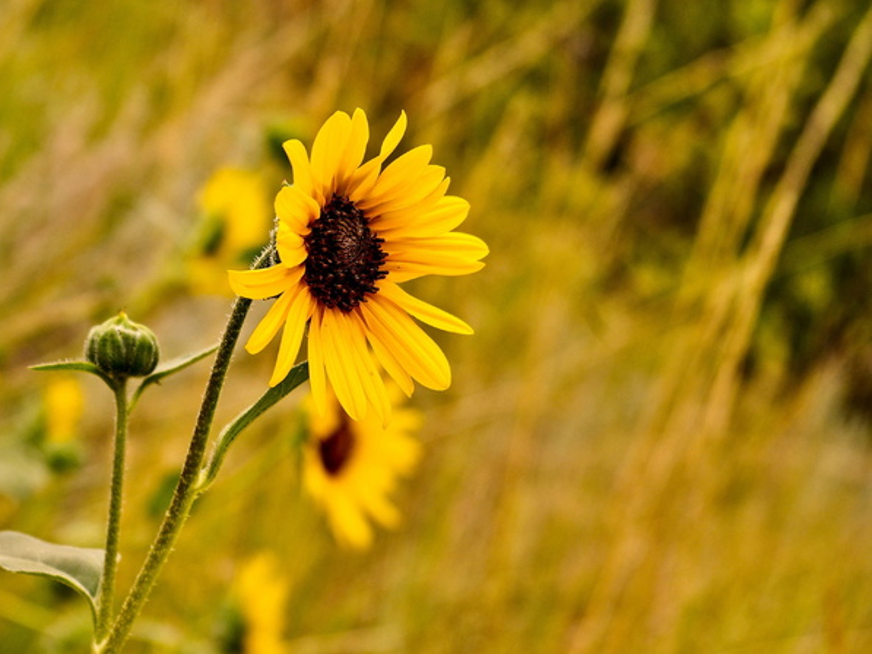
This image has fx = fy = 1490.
I need to know which of the flower disc florets @ (342, 256) and the green stem @ (113, 510) is farther from the camera. The flower disc florets.
I'd like the distance from the camera to the green leaf @ (35, 559). Answer in metres. Roughly is fine. 0.35 metres.
What's the z-distance of the yellow sunflower @ (361, 264) from the camera? Answer in metres. Roughly is fine. 0.39 metres.
Please determine how far apart the green leaf @ (35, 559) and the green stem @ (113, 510) are. Answer in metres. Roughly is fine. 0.03 metres.
Work out how far the spot at pixel (120, 367) is from the camera's viewpoint. Answer in metres. Roughly is fine. 0.37 metres.
Check whether the distance from the camera to the spot at pixel (383, 297) exceeds 0.85 metres. Return a boolean. False
